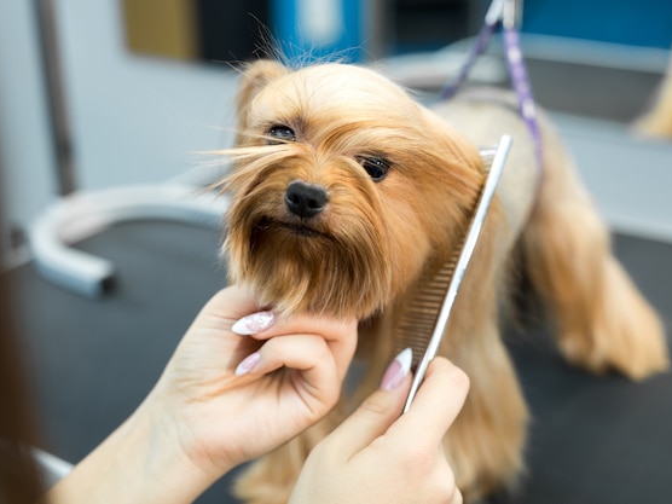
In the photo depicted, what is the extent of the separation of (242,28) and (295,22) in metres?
0.14

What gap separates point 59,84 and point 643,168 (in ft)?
4.26

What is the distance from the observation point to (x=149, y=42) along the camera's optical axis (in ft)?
7.27

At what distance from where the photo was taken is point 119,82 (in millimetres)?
2287

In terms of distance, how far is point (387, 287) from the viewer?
0.61 meters

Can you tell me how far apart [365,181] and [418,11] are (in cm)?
152

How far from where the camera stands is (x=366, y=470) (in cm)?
59

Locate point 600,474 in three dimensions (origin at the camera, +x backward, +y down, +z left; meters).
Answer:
(-0.87, 0.25, -0.29)

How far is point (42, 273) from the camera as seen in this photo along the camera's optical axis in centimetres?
127

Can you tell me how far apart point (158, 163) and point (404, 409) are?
1.74 m

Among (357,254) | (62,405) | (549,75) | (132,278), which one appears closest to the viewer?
(357,254)

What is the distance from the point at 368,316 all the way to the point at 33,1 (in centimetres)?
144

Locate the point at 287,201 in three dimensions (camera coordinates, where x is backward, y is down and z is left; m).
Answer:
(-0.56, -0.04, 0.03)

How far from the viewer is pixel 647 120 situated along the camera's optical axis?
62.9 inches

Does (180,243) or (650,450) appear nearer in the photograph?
(650,450)

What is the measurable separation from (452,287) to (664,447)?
49 cm

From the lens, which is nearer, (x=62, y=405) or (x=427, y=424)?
(x=427, y=424)

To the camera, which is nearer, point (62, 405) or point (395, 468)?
point (395, 468)

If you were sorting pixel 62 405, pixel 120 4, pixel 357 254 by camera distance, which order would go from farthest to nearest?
pixel 120 4 → pixel 62 405 → pixel 357 254

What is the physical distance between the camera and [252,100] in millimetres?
659

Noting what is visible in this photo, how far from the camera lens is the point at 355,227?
562 mm

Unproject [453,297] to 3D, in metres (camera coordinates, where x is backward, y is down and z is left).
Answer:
(-0.62, 0.04, -0.09)

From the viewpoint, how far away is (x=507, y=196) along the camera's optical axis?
2.60 feet
